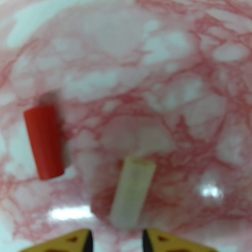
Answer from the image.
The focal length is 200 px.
the pale translucent cap at (x=134, y=191) width: 0.6 inches
